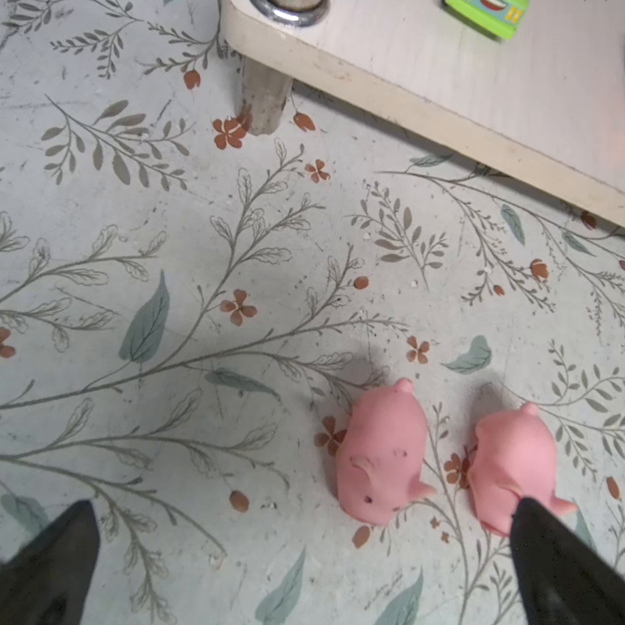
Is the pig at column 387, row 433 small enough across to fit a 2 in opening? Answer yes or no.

Yes

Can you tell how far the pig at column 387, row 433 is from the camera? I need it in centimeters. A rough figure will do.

Approximately 16 cm

